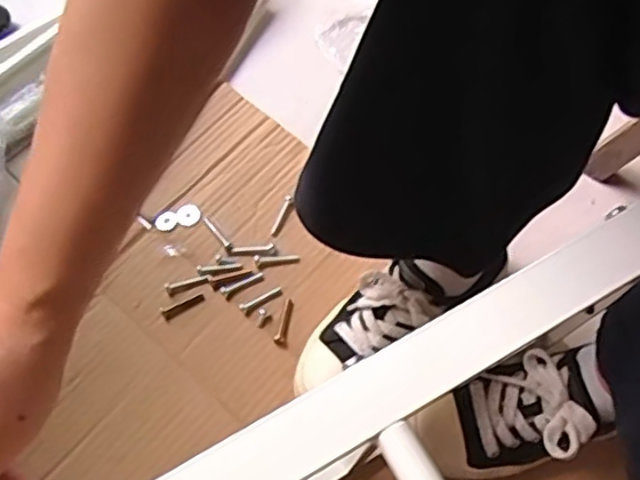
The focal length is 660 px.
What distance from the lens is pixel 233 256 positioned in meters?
0.667

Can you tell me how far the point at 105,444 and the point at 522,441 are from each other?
0.365 meters

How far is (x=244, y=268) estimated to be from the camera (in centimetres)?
66.3

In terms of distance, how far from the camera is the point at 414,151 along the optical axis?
1.337 ft

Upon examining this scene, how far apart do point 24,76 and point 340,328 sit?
17.96 inches

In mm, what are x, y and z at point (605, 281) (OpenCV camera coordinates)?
(130, 19, 296)

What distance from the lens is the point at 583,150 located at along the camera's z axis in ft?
1.285

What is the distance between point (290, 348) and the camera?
633mm

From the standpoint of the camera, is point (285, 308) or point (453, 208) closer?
point (453, 208)

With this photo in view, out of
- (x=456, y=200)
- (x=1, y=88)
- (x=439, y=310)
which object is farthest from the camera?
(x=1, y=88)

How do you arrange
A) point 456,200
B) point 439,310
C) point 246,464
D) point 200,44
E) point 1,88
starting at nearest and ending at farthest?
point 246,464, point 200,44, point 456,200, point 439,310, point 1,88

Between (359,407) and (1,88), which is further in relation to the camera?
(1,88)

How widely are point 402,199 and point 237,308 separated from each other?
26.5cm

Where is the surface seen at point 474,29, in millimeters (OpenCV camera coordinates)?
(75, -102, 317)

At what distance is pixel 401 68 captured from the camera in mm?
352

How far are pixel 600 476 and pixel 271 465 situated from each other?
0.437 metres

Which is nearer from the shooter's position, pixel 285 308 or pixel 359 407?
pixel 359 407

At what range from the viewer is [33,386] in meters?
0.280

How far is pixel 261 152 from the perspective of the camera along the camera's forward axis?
0.724 m

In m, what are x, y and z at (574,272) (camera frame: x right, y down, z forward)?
(0.116, 0.015, 0.298)

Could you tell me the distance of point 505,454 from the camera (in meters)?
0.542

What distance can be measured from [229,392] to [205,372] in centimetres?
3.1

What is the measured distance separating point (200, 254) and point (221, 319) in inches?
2.82
